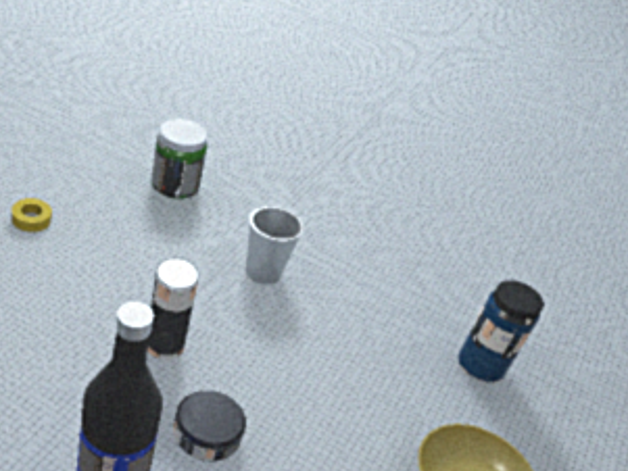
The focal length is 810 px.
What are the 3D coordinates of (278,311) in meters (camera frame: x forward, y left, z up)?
(1.166, 0.053, -0.110)

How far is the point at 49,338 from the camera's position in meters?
1.017

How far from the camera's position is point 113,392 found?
0.705m

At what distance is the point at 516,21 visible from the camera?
7.462 ft

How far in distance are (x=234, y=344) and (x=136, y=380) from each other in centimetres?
39.1

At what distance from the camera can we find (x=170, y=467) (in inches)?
36.01

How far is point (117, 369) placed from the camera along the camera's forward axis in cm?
69.8

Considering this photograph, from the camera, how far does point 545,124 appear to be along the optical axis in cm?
183.4

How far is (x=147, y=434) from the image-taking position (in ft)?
2.411

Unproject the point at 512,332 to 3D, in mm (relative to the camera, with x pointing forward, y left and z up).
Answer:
(1092, -254, -128)

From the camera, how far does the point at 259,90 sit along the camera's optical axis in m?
1.663
